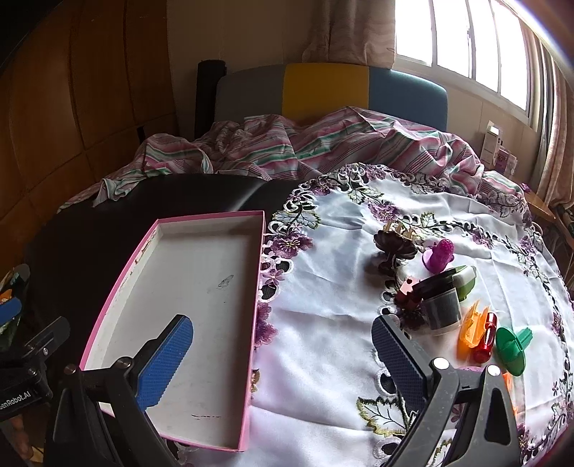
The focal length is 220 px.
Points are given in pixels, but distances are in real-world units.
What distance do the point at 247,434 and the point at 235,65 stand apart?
145.7 cm

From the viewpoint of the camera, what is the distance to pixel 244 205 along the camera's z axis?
410mm

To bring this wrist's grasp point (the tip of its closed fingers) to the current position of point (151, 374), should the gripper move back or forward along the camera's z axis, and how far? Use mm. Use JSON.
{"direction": "back", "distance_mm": 66}

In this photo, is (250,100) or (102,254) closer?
(102,254)

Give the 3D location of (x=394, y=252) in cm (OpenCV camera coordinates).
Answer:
(14.8, 0.1, 26.4)

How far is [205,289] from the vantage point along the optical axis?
0.250 metres

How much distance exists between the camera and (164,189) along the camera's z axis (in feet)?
1.651

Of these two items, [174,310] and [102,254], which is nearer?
[174,310]

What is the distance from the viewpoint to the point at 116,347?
0.185 metres

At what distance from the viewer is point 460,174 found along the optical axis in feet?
1.317

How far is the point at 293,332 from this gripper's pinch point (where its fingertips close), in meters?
0.093

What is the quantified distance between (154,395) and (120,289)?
0.233 meters

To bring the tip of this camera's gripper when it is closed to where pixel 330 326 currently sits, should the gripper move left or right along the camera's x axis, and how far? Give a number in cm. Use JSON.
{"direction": "right", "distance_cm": 4.9}

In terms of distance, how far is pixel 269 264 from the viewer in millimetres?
283

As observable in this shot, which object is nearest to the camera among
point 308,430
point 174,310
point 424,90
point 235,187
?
point 308,430

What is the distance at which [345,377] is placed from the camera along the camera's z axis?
0.174 m

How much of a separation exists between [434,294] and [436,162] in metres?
0.438

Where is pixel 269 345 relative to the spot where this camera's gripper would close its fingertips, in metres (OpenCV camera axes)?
(-0.013, 0.054, 0.070)

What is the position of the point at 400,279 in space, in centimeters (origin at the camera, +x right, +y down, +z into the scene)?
(15.8, 3.7, 26.3)

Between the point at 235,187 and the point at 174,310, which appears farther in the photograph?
the point at 235,187

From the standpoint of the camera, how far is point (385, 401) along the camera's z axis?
15.0 cm

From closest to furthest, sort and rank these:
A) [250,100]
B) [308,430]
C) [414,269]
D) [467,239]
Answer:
[308,430], [414,269], [467,239], [250,100]

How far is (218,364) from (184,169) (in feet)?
2.078

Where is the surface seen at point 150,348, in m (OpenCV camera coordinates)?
(-0.054, 0.040, 0.072)

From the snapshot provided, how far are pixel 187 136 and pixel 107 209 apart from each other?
1.092 meters

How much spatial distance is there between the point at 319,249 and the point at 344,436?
235mm

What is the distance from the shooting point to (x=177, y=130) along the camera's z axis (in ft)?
4.124
